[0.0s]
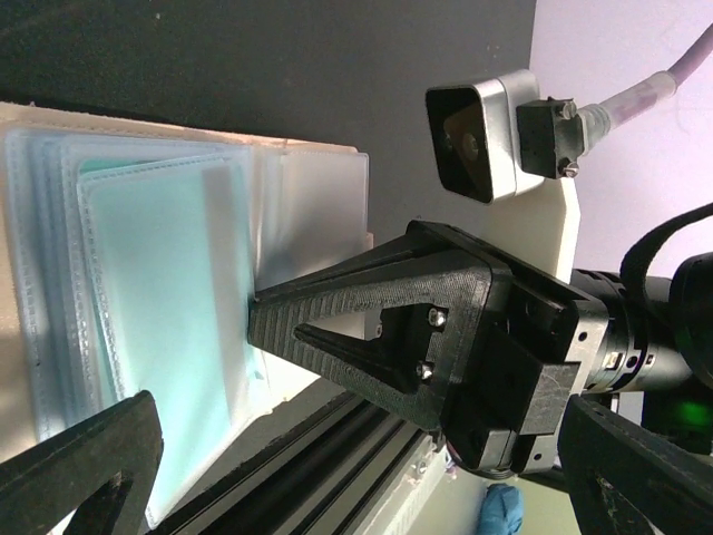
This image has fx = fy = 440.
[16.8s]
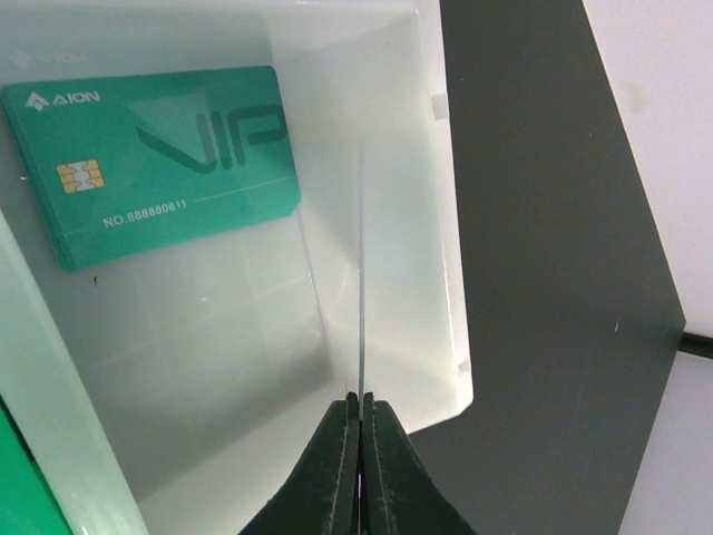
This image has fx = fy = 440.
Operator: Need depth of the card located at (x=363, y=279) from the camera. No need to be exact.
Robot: 0.18 m
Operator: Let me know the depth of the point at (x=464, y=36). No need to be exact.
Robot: 0.25 m
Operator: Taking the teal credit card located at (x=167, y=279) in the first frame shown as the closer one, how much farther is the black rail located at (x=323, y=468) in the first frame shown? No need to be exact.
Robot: 0.12 m
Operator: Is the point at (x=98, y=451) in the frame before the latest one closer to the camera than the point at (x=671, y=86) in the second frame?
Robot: Yes
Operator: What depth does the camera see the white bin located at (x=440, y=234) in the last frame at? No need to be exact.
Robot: 0.14 m
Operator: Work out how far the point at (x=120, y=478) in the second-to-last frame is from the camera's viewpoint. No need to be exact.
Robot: 0.08 m
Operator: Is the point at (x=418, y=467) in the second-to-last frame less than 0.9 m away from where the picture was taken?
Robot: Yes
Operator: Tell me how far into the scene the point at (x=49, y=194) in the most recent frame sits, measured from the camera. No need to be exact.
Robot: 0.13 m
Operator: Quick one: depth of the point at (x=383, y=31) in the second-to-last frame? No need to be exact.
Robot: 0.22 m
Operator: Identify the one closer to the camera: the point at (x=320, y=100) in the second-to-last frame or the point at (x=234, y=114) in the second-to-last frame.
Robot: The point at (x=234, y=114) in the second-to-last frame
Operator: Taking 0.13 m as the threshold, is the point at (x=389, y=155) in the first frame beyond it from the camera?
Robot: Yes
